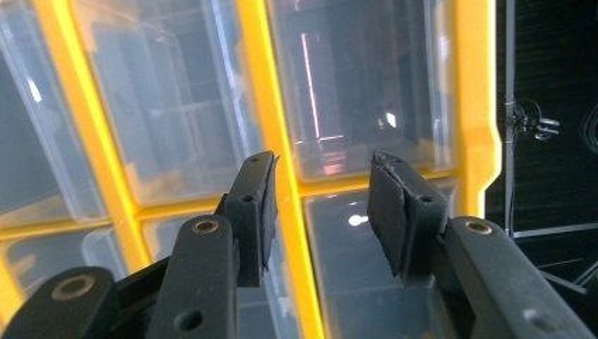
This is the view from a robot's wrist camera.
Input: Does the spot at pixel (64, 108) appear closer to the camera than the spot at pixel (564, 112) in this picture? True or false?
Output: True.
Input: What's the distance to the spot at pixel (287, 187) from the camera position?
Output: It's roughly 6.4 inches from the lens.
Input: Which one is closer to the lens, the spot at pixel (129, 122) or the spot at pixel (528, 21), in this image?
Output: Going with the spot at pixel (129, 122).
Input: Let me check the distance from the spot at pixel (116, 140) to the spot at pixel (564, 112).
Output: 94.3 inches
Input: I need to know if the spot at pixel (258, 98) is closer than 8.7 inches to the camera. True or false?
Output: True.
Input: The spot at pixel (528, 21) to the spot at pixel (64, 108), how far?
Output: Around 92.0 inches, point to point.
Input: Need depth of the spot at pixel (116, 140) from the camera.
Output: That's 6.6 inches.
